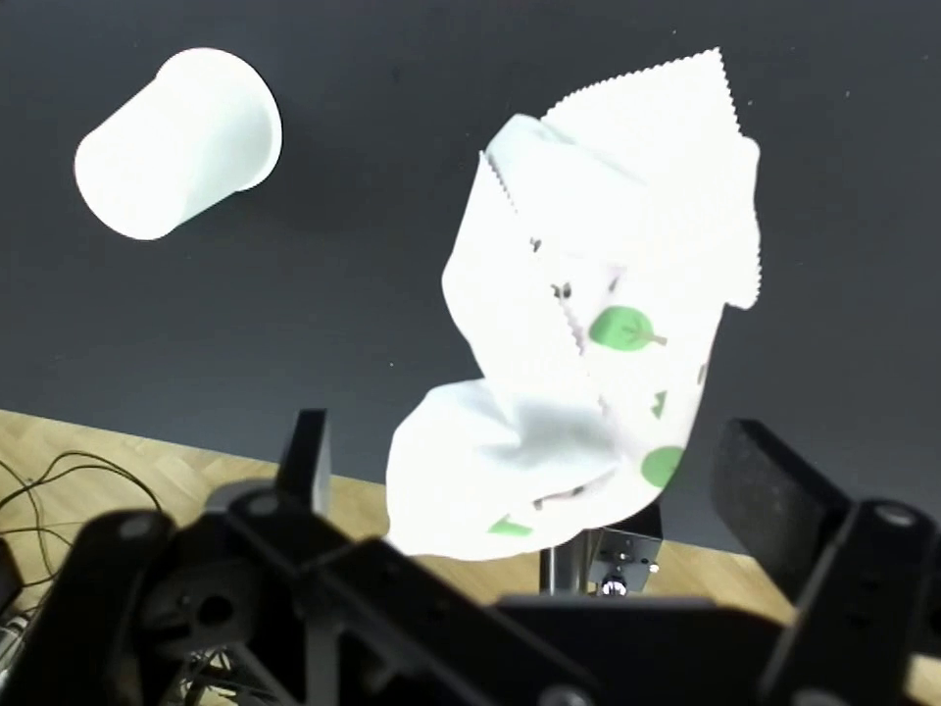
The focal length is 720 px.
What's the biggest dimension of the white cloth @ (x=603, y=261)?
[1] 167 millimeters
[2] 357 millimeters
[3] 1629 millimeters
[4] 762 millimeters
-> [1]
between the white cup @ (x=184, y=148) and the white cloth @ (x=603, y=261) which is further from camera
[1] the white cup
[2] the white cloth
-> [1]
Let me know whether the white cup @ (x=184, y=148) exceeds 30 millimeters in width.
[1] Yes
[2] No
-> [1]
